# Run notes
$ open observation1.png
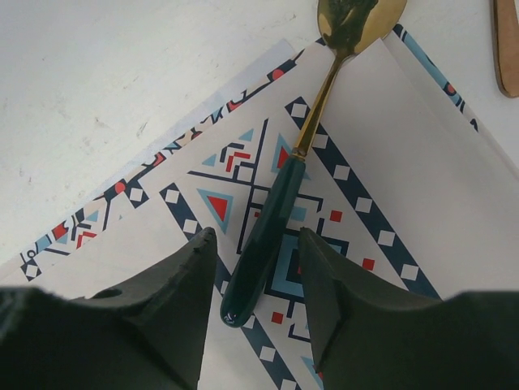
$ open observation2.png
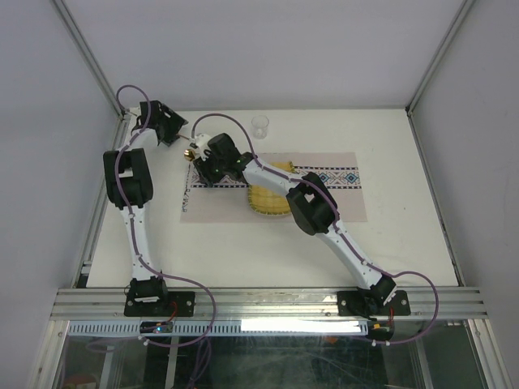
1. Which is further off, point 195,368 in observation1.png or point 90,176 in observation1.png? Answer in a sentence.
Comparing point 195,368 in observation1.png with point 90,176 in observation1.png, the object at greater depth is point 90,176 in observation1.png.
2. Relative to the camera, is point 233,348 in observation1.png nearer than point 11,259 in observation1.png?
Yes
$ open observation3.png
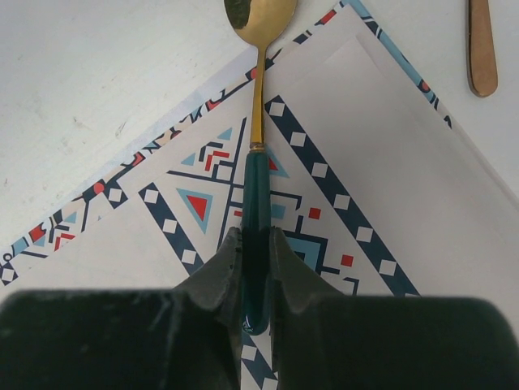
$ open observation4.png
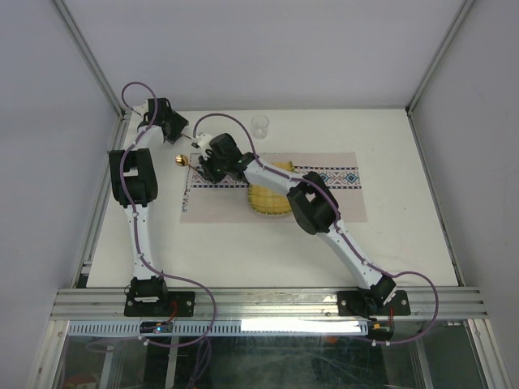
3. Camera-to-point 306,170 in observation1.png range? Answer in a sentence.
From the lens, point 306,170 in observation1.png is about 154 mm away.
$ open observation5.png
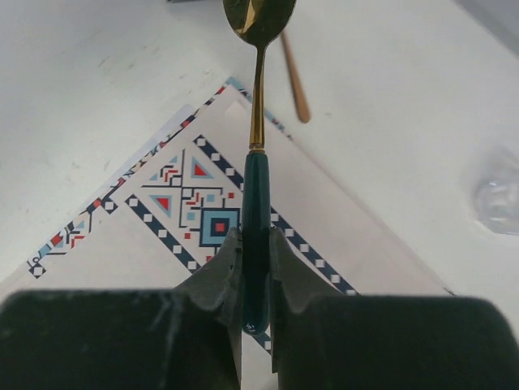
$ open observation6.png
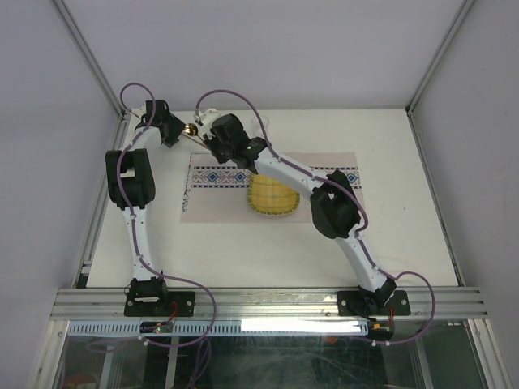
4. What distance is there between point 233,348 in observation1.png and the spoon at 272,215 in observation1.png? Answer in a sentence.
The direct distance between point 233,348 in observation1.png and the spoon at 272,215 in observation1.png works out to 70 mm.
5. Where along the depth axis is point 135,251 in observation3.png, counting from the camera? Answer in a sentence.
The range from the camera to point 135,251 in observation3.png is 164 mm.
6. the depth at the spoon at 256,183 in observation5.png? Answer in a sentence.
From the lens, the spoon at 256,183 in observation5.png is about 143 mm away.
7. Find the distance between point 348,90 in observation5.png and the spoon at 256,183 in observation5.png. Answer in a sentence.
A string stretched from point 348,90 in observation5.png to the spoon at 256,183 in observation5.png would measure 196 mm.
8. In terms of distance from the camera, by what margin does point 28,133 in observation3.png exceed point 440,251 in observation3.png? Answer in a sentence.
Relative to point 440,251 in observation3.png, point 28,133 in observation3.png is further back by 34 mm.
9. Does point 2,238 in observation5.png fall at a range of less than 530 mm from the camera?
Yes
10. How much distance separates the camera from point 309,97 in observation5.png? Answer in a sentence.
The camera sees point 309,97 in observation5.png at a depth of 291 mm.
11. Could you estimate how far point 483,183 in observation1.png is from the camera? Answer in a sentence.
In camera coordinates, point 483,183 in observation1.png has a depth of 140 mm.
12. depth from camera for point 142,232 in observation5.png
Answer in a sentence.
The distance between the lens and point 142,232 in observation5.png is 268 mm.
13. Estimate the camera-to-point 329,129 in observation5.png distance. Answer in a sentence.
The estimated depth of point 329,129 in observation5.png from the camera is 288 mm.
